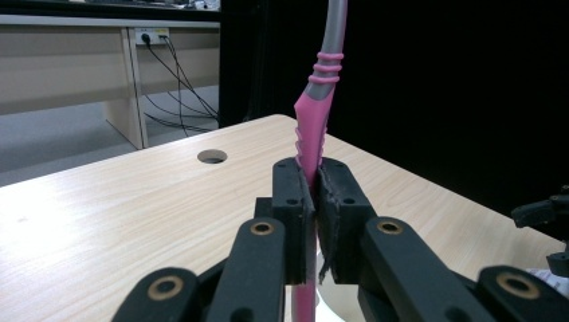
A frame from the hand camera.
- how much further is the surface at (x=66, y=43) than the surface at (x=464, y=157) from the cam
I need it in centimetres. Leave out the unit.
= 49.8
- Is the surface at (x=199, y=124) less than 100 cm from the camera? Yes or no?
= No
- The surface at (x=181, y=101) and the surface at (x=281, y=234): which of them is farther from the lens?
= surface at (x=181, y=101)
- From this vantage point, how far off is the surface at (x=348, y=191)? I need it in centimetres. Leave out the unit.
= 8.3
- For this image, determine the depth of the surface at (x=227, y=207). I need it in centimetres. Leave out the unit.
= 38.2
